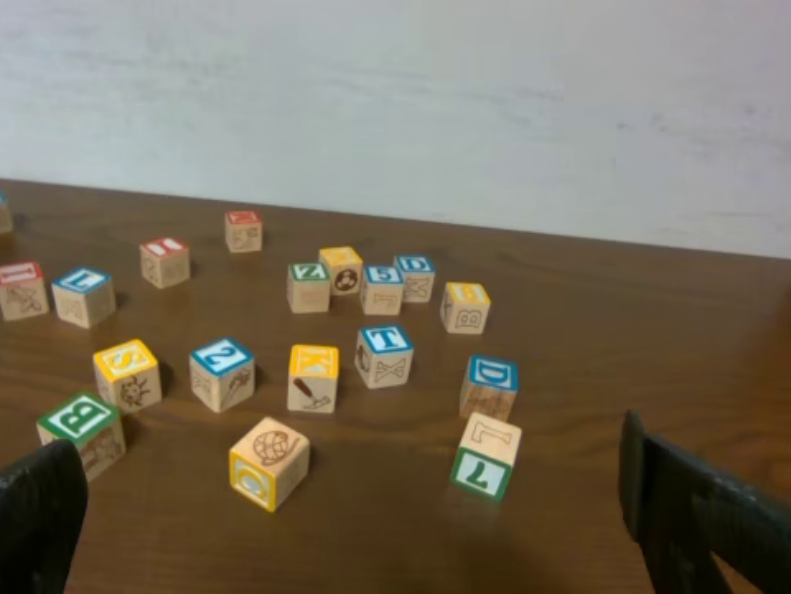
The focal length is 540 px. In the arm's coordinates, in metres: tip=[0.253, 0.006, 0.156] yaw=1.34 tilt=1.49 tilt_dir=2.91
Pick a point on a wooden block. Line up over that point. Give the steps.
Wooden block: at (482, 469)
Where the gripper would land: below the picture
Gap right in the picture: about 0.082 m
Gap up in the picture: about 0.142 m
Picture right, in the arm's axes = (cos(yaw), sin(yaw)) = (cos(1.34), sin(1.34)) = (0.229, 0.973)
Picture up, in the arm's axes = (-sin(yaw), cos(yaw)) = (-0.973, 0.229)
Move = gap right * picture right + gap up * picture up = 0.082 * (0.229, 0.973) + 0.142 * (-0.973, 0.229) = (-0.119, 0.112) m
Target = tip + move = (0.253, 0.006) + (-0.119, 0.112) = (0.134, 0.118) m
Distance to move = sqrt((-0.119)^2 + 0.112^2) = 0.163 m
Already lined up (within 0.02 m)? 0.163 >= 0.02, so no
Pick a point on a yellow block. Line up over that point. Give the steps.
Yellow block: at (313, 360)
Where the gripper would land: below the picture
Gap right in the picture: about -0.015 m
Gap up in the picture: about 0.207 m
Picture right, in the arm's axes = (cos(yaw), sin(yaw)) = (cos(1.34), sin(1.34)) = (0.229, 0.973)
Picture up, in the arm's axes = (-sin(yaw), cos(yaw)) = (-0.973, 0.229)
Move = gap right * picture right + gap up * picture up = -0.015 * (0.229, 0.973) + 0.207 * (-0.973, 0.229) = (-0.205, 0.033) m
Target = tip + move = (0.253, 0.006) + (-0.205, 0.033) = (0.048, 0.039) m
Distance to move = sqrt((-0.205)^2 + 0.033^2) = 0.208 m
Already lined up (within 0.02 m)? 0.208 >= 0.02, so no
